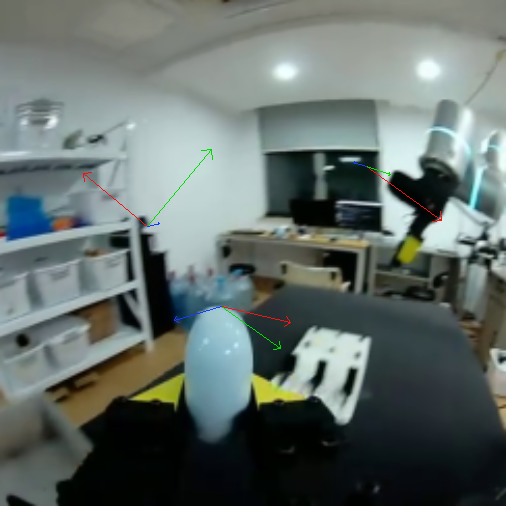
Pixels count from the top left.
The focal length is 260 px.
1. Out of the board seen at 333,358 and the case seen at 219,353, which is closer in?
the case
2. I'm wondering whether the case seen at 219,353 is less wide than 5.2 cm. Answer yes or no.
yes
